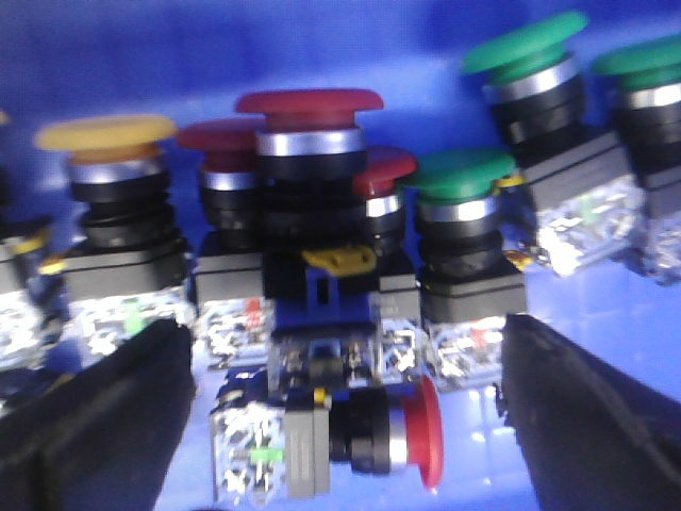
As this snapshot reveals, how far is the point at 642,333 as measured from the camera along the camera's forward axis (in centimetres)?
20.4

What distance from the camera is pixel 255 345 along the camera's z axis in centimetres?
17.0

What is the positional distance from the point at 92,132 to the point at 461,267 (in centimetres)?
11.5

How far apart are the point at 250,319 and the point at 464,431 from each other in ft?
0.332

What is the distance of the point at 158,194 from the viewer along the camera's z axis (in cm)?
16.0

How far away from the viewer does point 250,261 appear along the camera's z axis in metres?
0.162

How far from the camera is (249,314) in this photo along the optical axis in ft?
0.546

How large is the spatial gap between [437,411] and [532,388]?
8.9 cm

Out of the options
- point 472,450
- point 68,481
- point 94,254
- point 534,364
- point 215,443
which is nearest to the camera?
point 68,481

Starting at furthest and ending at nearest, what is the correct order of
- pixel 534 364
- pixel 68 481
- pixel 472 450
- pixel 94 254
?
pixel 472 450 > pixel 94 254 > pixel 534 364 > pixel 68 481

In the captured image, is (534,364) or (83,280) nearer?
(534,364)

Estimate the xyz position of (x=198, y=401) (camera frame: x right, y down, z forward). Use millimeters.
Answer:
(-53, 62, 195)

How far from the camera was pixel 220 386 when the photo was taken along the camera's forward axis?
0.190 metres

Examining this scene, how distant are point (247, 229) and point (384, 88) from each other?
0.229 ft

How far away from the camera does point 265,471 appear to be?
17.8 cm

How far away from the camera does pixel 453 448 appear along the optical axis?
20.8 centimetres

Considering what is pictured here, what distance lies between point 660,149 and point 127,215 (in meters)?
0.164

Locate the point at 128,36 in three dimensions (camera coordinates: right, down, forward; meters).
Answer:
(-0.068, -0.063, 0.170)

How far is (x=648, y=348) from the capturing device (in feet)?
0.672

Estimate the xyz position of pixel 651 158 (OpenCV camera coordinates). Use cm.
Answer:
(9.8, -2.4, 16.7)

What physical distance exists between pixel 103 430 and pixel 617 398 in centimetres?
7.4

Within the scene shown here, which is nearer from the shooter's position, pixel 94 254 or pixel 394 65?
pixel 94 254
